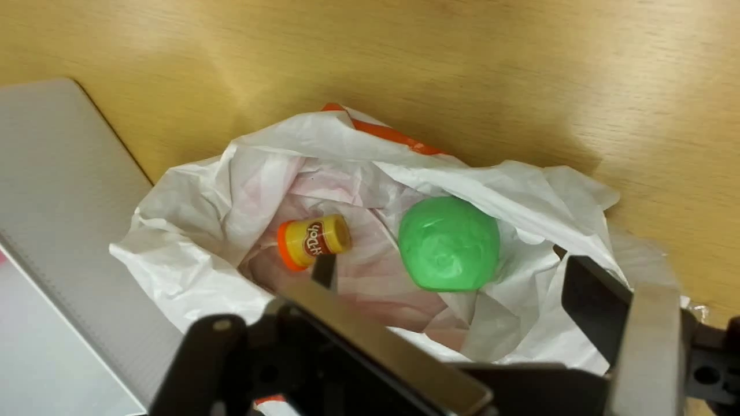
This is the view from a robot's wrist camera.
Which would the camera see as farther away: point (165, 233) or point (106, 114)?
point (106, 114)
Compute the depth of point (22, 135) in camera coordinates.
35.4 centimeters
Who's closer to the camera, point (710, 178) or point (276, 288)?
point (710, 178)
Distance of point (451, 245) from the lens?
30.3 centimeters
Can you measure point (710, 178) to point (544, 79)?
13.8 centimeters
